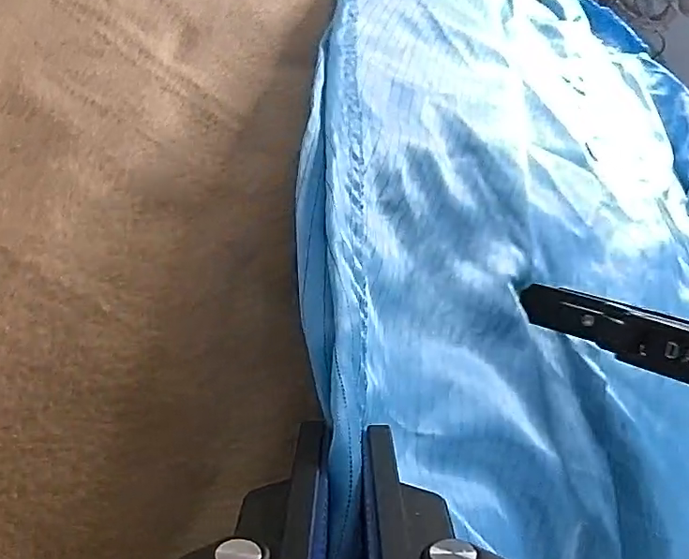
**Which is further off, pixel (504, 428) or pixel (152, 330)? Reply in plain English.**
Pixel (504, 428).

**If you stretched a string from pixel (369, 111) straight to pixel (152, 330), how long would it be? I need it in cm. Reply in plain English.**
Just about 13.1 centimeters.

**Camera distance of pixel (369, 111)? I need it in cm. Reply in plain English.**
That's 22.7 centimeters.

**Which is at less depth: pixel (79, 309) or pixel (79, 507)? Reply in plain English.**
Looks like pixel (79, 507).

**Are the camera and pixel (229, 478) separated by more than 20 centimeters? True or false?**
False.

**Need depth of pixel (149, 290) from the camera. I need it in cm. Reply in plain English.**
Roughly 14.7 centimeters from the viewpoint.

